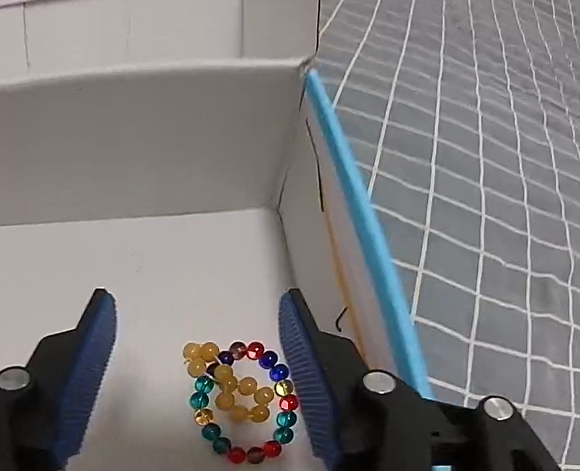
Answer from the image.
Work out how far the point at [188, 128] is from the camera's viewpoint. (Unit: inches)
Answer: About 8.3 in.
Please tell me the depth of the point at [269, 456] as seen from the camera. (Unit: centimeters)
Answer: Around 20.0 cm.
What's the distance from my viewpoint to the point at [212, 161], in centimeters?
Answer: It's 23.5 cm away.
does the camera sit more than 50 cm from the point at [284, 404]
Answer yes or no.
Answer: no
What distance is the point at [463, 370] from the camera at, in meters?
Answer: Close to 0.242 m.
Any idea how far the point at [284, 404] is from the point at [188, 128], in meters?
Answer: Looks like 0.158 m.
